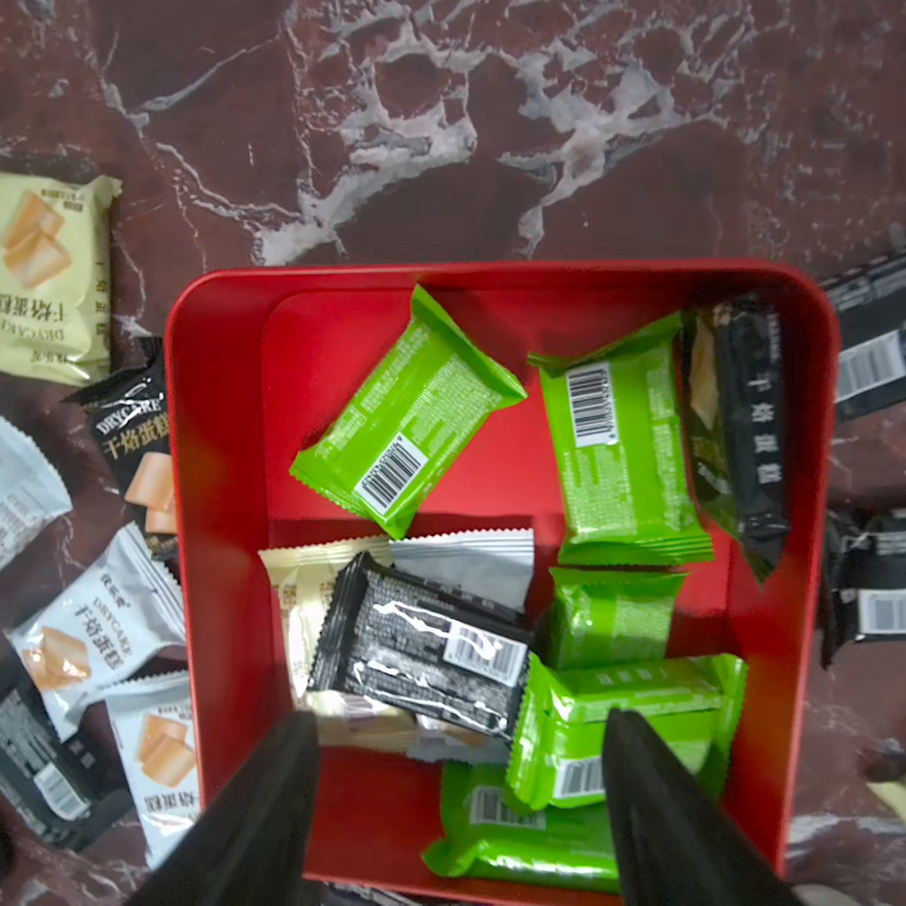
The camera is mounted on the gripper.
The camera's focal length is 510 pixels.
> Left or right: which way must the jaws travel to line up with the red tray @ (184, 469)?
Left.
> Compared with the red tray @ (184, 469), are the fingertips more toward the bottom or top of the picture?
Bottom.
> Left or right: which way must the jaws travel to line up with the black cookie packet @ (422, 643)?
Left.
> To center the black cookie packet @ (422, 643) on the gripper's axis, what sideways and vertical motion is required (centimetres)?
1.4 centimetres to the left, then 5.4 centimetres down.
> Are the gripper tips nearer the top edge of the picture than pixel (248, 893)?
Yes.
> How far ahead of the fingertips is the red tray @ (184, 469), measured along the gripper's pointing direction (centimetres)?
Approx. 7.5 centimetres.
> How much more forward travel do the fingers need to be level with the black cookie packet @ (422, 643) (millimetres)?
Approx. 73 millimetres.
